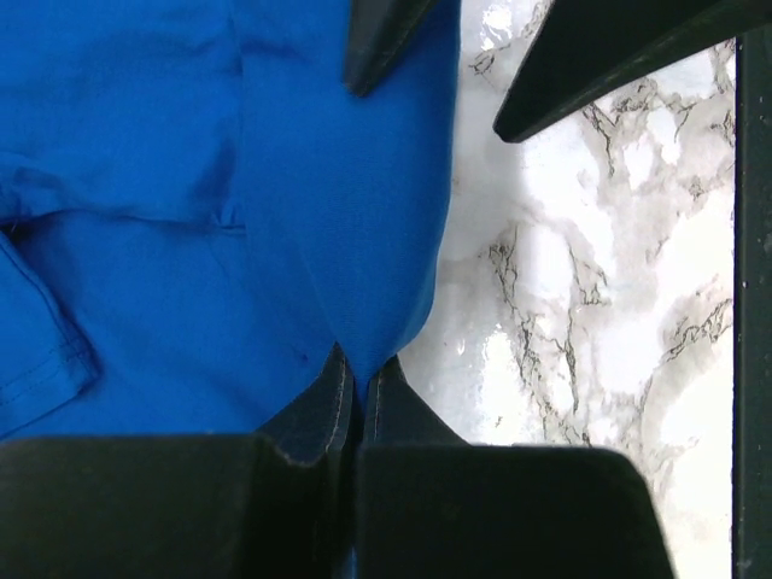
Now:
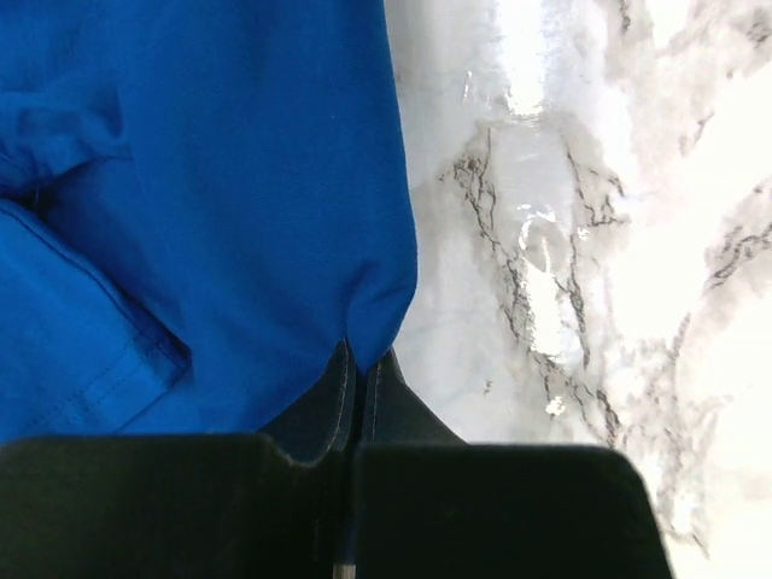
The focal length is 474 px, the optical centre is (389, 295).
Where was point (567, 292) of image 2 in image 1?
[564, 351]
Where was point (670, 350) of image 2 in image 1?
[637, 406]
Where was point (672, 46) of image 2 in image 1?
[641, 190]
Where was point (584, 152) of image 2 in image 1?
[581, 251]
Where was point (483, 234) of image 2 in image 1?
[505, 300]
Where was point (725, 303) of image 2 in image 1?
[677, 373]
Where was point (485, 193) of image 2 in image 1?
[510, 270]
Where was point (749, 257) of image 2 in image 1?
[693, 341]
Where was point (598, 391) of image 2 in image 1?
[583, 433]
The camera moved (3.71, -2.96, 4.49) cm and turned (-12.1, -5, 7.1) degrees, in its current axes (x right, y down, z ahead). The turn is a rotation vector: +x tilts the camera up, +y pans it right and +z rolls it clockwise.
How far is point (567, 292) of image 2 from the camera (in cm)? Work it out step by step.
In image 1: (564, 351)
Lens distortion: small
Corrected for the turn = (564, 351) rotated by (12.1, 5, -7.1) degrees = (613, 225)
Parallax in y = 225 - 292 = -67 px
Pixels from centre = 225 - 295 = -70 px
Depth = (focal length * move down - pixels from centre * move ahead) / parallax = (474 * (-2.96) - (-70) * 4.49) / (-67) = (-1403.04 - (-314.3)) / (-67) = -1088.74 / (-67) = 16.2 cm
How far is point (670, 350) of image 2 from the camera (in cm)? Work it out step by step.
In image 1: (637, 406)
Lens distortion: small
Corrected for the turn = (637, 406) rotated by (12.1, 5, -7.1) degrees = (693, 272)
Parallax in y = 272 - 350 = -78 px
Pixels from centre = 272 - 295 = -23 px
Depth = (focal length * move down - pixels from centre * move ahead) / parallax = (474 * (-2.96) - (-23) * 4.49) / (-78) = (-1403.04 - (-103.27)) / (-78) = -1299.77 / (-78) = 16.7 cm
